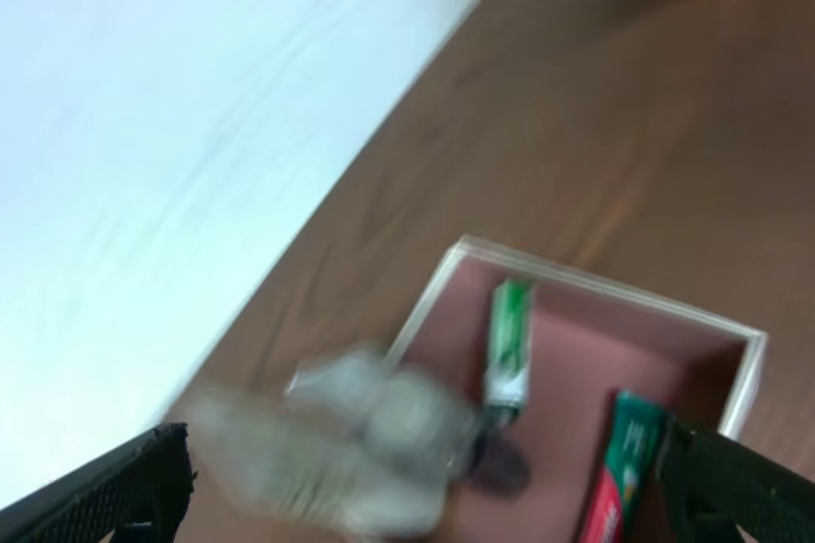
Check: the green tube at column 509, row 346 lies to the left of the end effector?
No.
how much further does the gripper need to advance to be level with the blurred grey-white crumpled packet at column 367, row 442
About 127 mm along the axis.
If I want the jaws centered on the red-green toothpaste carton at column 621, row 471 vertically in the wrist view, how far up or down do I go?
172 mm down relative to the gripper axis.
How big is the gap between the gripper tips and the container at column 599, row 287?
About 219 mm.
